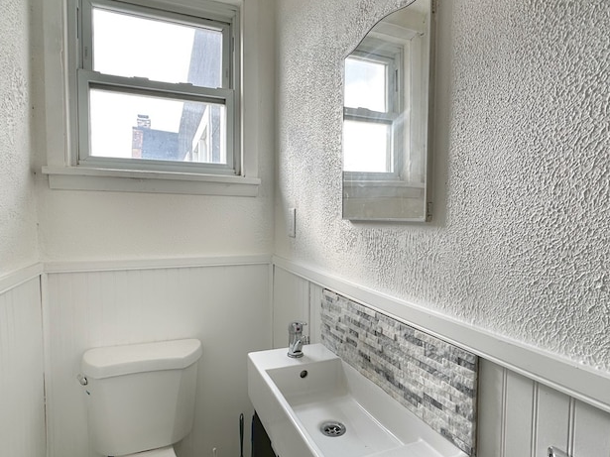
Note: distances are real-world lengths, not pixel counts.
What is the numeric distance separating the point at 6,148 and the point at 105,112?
0.48m

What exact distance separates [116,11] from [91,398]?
5.07 ft

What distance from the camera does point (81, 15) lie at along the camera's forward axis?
1.47 meters

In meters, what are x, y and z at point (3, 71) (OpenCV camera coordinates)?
(-0.91, -0.47, 1.09)

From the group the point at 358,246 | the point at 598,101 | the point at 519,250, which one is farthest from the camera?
the point at 358,246

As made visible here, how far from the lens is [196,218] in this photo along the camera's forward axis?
5.22ft

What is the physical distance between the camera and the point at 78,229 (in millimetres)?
1432

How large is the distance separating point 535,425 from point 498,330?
153mm

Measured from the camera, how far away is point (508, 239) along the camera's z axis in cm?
63

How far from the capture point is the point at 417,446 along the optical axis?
0.79 m

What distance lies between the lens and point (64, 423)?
1428 millimetres

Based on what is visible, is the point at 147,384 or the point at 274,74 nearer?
the point at 147,384

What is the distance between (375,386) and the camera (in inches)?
39.1

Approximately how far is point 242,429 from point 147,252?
89 cm

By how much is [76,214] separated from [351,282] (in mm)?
1102

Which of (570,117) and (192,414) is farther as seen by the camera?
(192,414)

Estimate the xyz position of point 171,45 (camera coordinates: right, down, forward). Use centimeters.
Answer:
(-59, -81, 161)

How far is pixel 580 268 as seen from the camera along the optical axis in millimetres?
531

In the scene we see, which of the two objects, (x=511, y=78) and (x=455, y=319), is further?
(x=455, y=319)

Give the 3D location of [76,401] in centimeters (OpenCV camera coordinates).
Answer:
(-90, 69, 144)

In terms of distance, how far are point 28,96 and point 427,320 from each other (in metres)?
1.52

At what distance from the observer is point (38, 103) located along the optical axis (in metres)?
1.36

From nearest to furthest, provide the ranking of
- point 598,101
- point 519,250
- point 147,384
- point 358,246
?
point 598,101 < point 519,250 < point 358,246 < point 147,384
